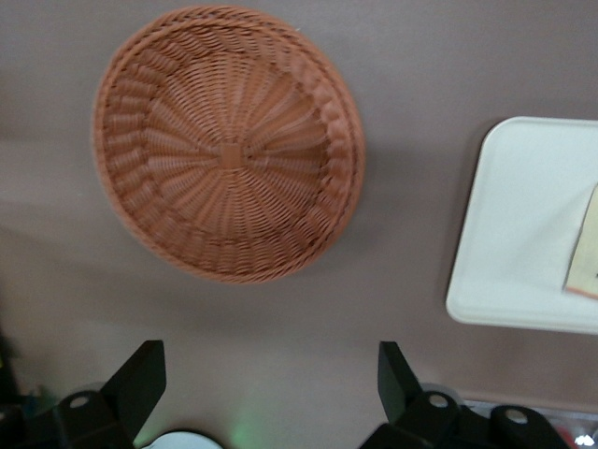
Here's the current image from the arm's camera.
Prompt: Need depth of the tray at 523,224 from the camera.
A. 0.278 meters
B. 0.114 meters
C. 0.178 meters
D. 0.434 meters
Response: D.

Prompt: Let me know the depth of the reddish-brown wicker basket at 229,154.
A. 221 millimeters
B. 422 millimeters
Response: B.

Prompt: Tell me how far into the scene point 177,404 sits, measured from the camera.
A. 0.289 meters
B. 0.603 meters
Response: B.

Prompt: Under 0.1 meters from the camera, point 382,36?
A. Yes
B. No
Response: B.

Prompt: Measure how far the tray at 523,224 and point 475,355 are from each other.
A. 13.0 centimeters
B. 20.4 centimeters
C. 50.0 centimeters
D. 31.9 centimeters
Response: B.

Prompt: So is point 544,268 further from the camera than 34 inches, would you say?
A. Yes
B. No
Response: B.

